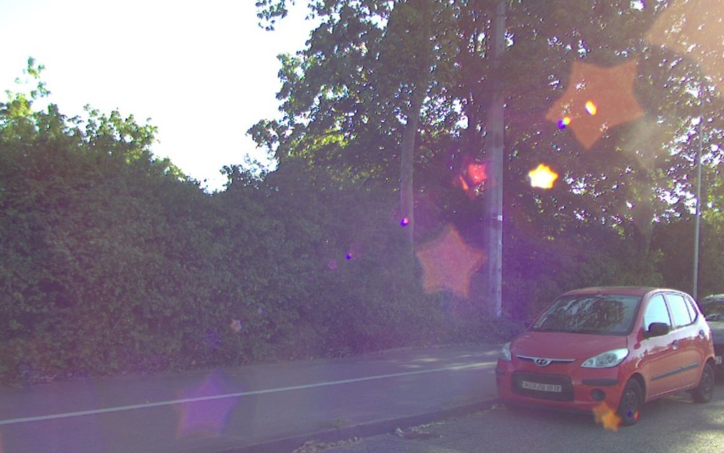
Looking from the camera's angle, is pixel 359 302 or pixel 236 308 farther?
pixel 359 302

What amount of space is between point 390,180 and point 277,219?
5594 millimetres

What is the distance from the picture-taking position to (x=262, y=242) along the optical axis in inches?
429

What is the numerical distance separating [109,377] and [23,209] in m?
2.39

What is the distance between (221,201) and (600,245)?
611 inches

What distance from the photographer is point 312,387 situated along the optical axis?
830 cm

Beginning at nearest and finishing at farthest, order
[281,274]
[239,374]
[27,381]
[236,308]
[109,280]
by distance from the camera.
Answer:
[27,381] → [109,280] → [239,374] → [236,308] → [281,274]

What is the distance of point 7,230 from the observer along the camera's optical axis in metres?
7.72

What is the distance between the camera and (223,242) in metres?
10.3

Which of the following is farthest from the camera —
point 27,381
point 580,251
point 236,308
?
point 580,251

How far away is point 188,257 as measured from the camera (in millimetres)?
9711

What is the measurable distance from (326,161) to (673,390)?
36.9ft

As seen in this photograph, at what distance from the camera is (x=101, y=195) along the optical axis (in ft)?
29.3

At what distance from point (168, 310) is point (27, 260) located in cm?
208

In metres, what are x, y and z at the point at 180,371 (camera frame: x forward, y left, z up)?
(8.87, 2.57, -1.97)

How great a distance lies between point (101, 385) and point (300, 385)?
2527 mm

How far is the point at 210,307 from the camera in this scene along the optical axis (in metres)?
9.84

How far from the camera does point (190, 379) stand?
27.1ft

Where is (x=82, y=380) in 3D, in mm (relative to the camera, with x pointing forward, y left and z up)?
(7865, 3585, -1881)

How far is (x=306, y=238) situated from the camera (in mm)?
12210

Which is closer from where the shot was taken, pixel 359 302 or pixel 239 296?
pixel 239 296

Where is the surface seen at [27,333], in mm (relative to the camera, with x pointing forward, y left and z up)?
(7886, 4324, -1317)
